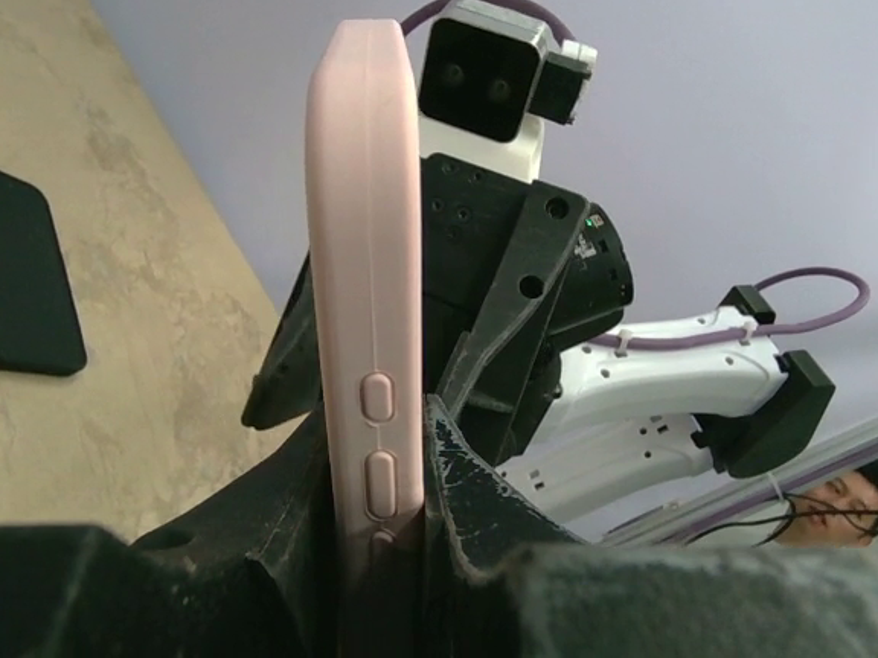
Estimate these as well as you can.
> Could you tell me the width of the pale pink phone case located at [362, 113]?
Roughly 1.2 centimeters.
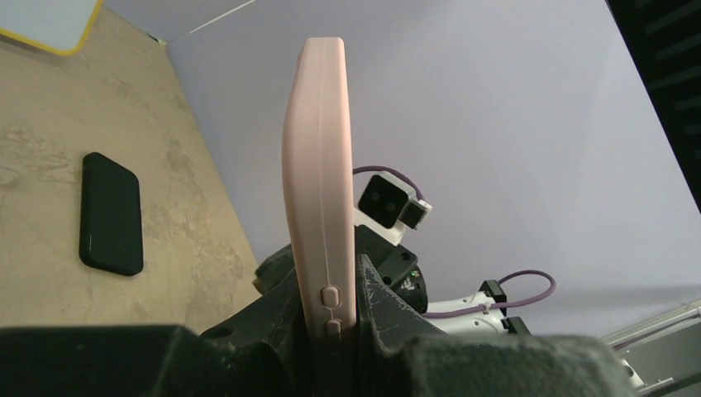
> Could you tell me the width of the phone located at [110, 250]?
Roughly 7.2 centimeters.
